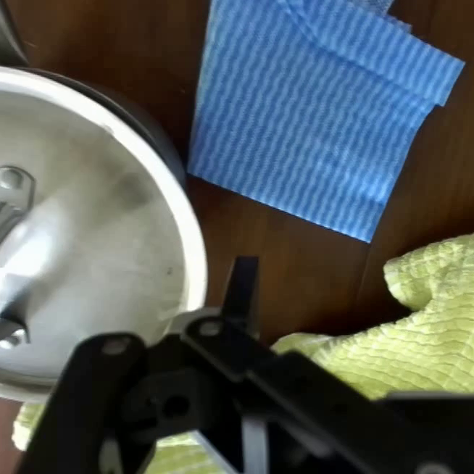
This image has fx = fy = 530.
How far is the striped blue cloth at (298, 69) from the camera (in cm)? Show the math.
True span: about 15.1 cm
Edge pixels: (205, 33), (424, 119)
Span in the image = sqrt((424 - 205)^2 + (119 - 33)^2) = 235 px
Distance = focal length * true span / span in the image = 530 * 15.1 / 235 = 34.1 cm
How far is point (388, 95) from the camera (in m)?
0.344
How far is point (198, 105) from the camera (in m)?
0.341
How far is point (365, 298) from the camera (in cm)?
39.3
